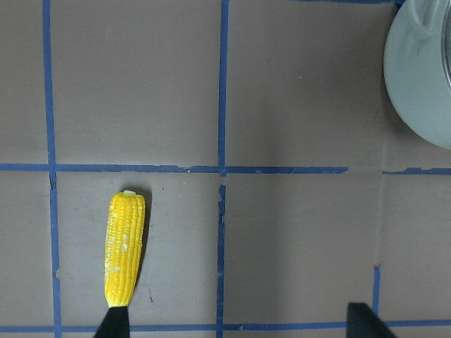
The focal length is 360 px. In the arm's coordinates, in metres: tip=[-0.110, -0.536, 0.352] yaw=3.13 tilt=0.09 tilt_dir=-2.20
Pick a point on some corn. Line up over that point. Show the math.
Corn: at (126, 250)
Going straight down, the gripper lands at: (205, 216)
Gap right in the image ≈ -0.107 m
Gap up in the image ≈ -0.037 m
Image right, in the arm's axes = (cos(yaw), sin(yaw)) = (cos(3.13), sin(3.13)) = (-1.000, 0.012)
Image up, in the arm's axes = (-sin(yaw), cos(yaw)) = (-0.012, -1.000)
Move = gap right × image right + gap up × image up = -0.107 × (-1.000, 0.012) + (-0.037) × (-0.012, -1.000) = (0.107, 0.036) m
Target = tip + move = (-0.110, -0.536) + (0.107, 0.036) = (-0.003, -0.500) m
Distance to move = √(0.107² + 0.036²) = 0.113 m
Lined up already (within 0.02 m)? 0.113 ≥ 0.02, so no
